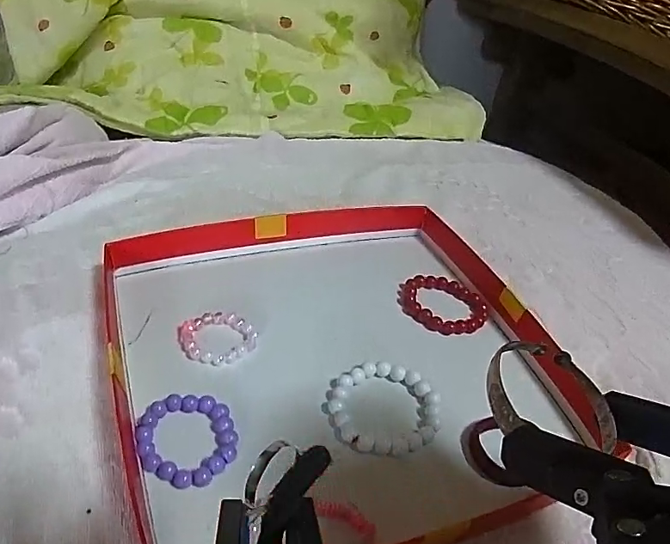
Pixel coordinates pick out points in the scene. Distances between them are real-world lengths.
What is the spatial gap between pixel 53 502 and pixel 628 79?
3.857 ft

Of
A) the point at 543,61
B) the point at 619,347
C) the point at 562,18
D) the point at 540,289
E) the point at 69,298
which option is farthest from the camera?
the point at 543,61

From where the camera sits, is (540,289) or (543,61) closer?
(540,289)

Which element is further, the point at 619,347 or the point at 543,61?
the point at 543,61

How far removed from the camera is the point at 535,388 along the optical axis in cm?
32.6

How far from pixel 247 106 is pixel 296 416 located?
53.3cm

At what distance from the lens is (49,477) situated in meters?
0.229

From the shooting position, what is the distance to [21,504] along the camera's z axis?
211 mm

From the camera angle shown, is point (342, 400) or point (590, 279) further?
point (590, 279)

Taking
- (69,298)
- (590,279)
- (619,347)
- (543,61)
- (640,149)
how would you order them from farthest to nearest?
(543,61), (640,149), (590,279), (619,347), (69,298)

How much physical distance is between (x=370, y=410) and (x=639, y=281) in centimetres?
37.7

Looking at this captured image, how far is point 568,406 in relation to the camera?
309 millimetres

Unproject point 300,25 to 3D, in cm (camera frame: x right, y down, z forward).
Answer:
(-4.1, -39.2, 76.9)

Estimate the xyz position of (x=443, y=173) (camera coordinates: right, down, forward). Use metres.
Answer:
(0.132, -0.122, 0.627)

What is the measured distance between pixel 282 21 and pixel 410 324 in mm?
602

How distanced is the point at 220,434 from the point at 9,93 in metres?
0.580

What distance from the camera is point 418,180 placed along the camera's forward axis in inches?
23.08

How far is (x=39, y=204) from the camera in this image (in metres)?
0.469

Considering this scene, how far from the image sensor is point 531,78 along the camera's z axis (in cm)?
109.4

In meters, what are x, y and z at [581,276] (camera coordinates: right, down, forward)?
(0.239, -0.005, 0.474)

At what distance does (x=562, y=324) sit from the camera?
402 mm

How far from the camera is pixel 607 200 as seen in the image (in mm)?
676

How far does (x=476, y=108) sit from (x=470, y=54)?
1.304 ft
